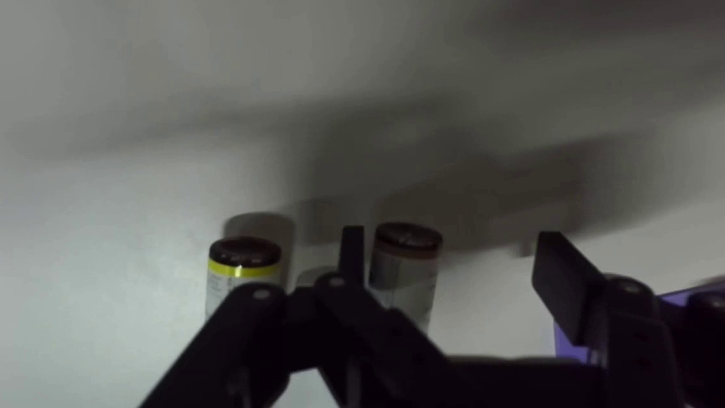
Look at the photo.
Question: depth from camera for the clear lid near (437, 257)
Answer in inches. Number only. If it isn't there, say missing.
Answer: missing

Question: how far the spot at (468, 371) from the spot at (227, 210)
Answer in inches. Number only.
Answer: 4.3

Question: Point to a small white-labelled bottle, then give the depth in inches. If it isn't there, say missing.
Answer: (405, 272), 6.3 in

